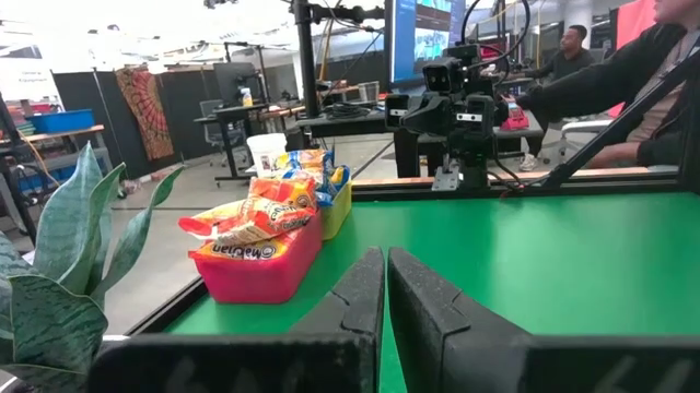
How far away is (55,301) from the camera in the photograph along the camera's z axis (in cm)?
20.7

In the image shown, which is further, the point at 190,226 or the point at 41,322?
the point at 190,226

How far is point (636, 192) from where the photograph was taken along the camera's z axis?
624 millimetres

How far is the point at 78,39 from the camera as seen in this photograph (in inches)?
169.46

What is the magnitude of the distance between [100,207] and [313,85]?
110.4cm

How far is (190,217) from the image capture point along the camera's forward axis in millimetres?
435

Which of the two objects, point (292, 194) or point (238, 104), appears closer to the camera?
point (292, 194)

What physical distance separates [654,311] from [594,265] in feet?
0.305

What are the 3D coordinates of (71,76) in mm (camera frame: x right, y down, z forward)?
(-3331, -1457, 4146)

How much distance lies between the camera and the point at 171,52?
501.1cm

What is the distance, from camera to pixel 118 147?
15.058 feet

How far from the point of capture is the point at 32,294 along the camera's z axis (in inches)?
7.66

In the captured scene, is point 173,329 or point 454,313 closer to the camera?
point 454,313

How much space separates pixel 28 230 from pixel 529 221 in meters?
3.579

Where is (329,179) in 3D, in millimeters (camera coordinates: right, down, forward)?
(-41, -36, 633)

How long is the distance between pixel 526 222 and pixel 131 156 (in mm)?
5367

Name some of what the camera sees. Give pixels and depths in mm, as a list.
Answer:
- red bin (259,257): 428 mm

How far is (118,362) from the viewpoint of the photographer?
1.41 inches
